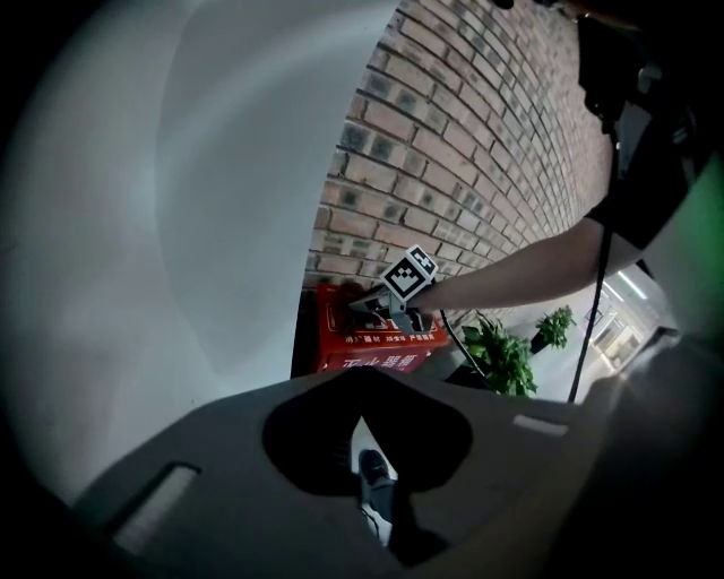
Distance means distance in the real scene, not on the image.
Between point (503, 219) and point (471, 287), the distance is 56.1 cm.
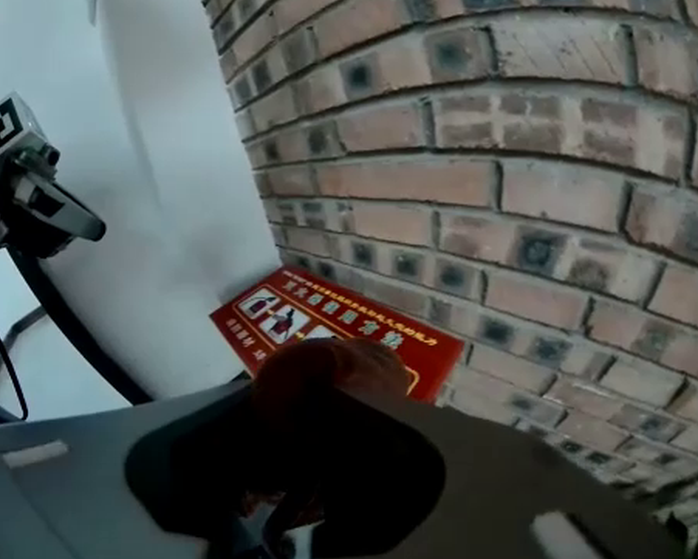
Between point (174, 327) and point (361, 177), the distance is 63.8 cm.
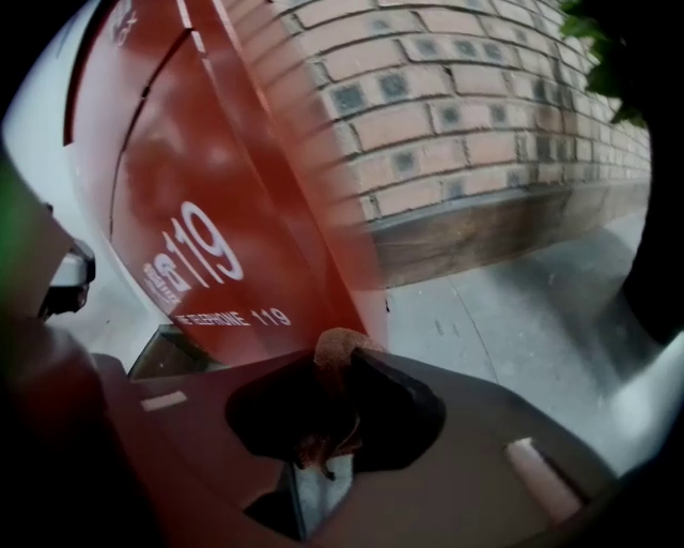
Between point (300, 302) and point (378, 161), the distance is 24.2 cm.
